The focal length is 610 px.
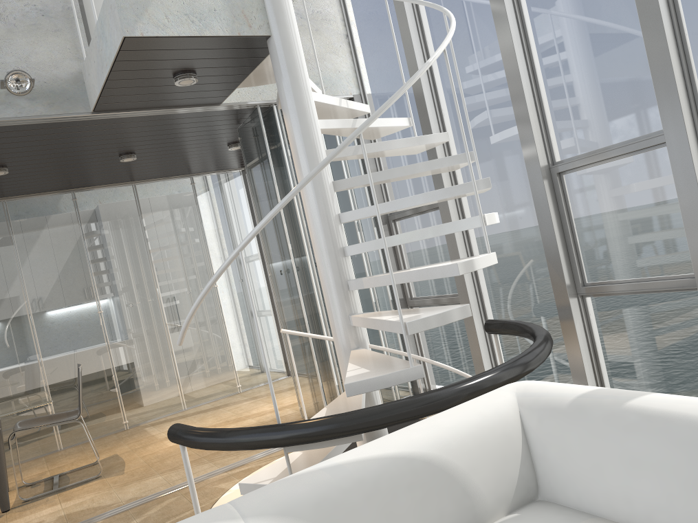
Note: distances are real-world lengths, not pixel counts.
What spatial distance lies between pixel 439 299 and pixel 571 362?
1356 mm

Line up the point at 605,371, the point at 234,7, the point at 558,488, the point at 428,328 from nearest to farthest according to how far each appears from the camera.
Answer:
the point at 558,488
the point at 428,328
the point at 234,7
the point at 605,371

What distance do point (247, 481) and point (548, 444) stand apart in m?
1.48

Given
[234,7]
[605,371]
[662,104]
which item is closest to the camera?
[662,104]

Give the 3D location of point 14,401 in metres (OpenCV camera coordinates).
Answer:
(-2.88, 1.21, 5.24)

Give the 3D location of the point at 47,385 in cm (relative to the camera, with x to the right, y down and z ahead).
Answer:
(-316, 130, 638)

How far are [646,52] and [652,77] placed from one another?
0.42 feet

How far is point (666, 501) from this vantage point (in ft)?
5.67

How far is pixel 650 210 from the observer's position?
3315mm

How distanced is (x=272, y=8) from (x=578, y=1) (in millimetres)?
1742

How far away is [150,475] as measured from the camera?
4772 millimetres

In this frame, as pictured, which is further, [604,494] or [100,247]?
[100,247]

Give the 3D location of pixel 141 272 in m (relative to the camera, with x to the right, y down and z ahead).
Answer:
(-2.37, 0.13, 6.96)

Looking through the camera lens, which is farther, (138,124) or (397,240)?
(138,124)

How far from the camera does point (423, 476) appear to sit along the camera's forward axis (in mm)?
1943

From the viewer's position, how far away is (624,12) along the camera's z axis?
10.6 ft

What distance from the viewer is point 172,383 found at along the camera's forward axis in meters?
7.01

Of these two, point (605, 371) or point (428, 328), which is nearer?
point (428, 328)

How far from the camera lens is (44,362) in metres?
6.39

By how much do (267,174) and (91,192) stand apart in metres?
2.78

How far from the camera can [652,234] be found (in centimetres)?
333

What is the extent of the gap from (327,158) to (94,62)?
2067 millimetres

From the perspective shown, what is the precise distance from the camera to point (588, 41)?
3434mm
